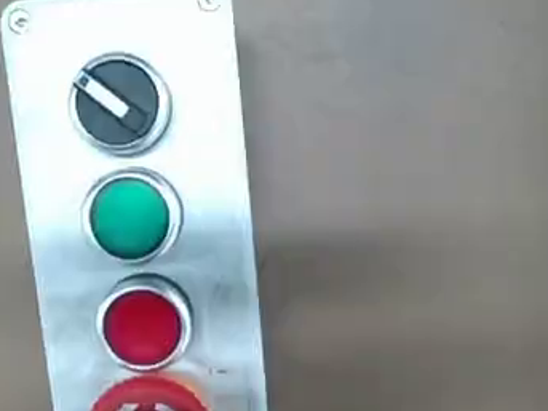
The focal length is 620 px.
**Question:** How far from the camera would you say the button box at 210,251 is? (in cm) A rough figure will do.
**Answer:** 19 cm

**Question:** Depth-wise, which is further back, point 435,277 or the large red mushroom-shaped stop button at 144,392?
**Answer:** point 435,277

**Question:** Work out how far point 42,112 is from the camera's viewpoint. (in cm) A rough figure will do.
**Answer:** 18 cm

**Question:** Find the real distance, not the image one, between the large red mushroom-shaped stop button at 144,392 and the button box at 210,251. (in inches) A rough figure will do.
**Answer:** 2 in

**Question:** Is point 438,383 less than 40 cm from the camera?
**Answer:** yes

